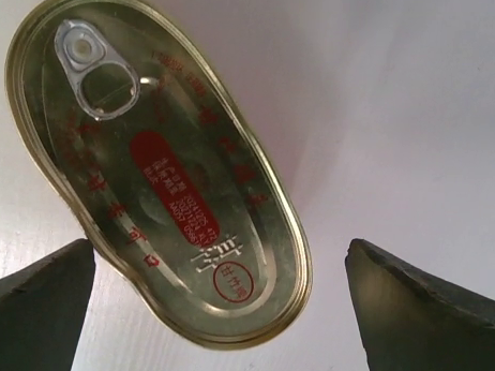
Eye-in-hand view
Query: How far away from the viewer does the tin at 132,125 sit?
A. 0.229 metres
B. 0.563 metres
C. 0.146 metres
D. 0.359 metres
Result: C. 0.146 metres
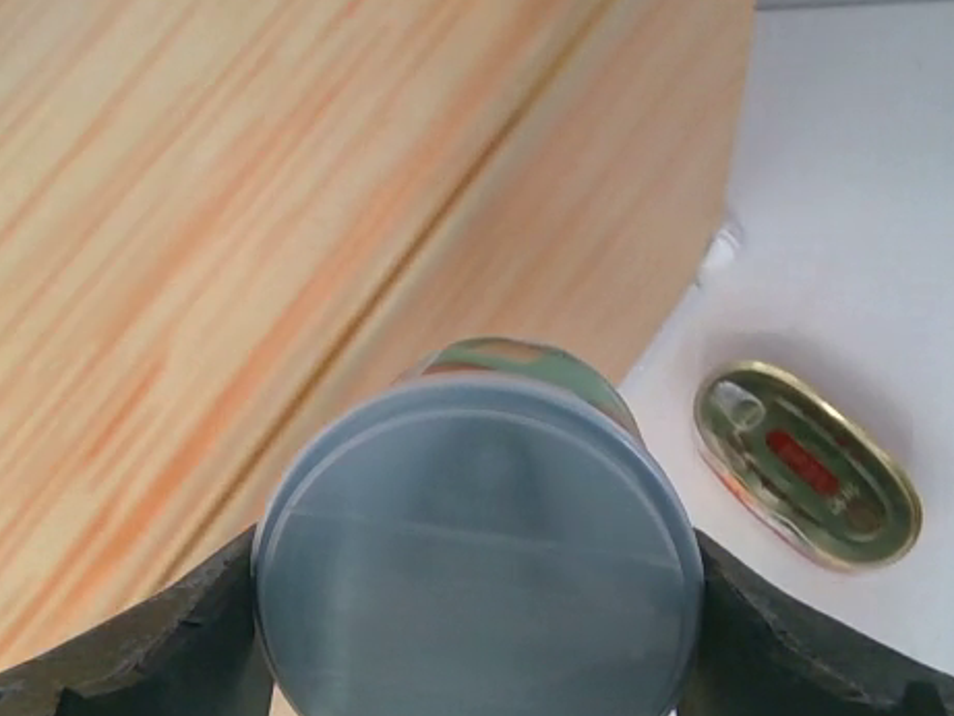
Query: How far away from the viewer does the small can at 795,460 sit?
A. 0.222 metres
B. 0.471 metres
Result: B. 0.471 metres
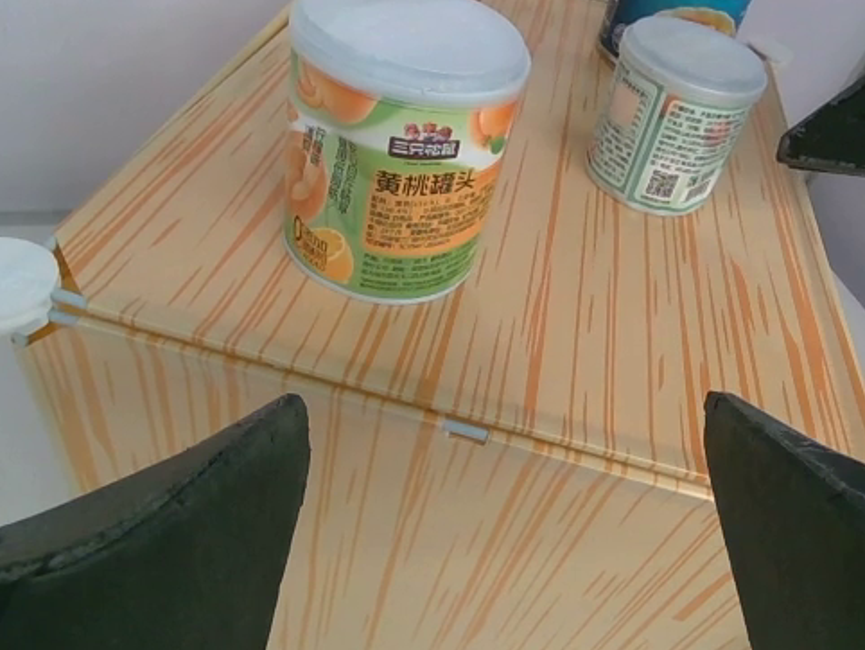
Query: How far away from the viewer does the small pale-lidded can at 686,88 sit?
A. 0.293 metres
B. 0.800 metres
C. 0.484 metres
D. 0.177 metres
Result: A. 0.293 metres
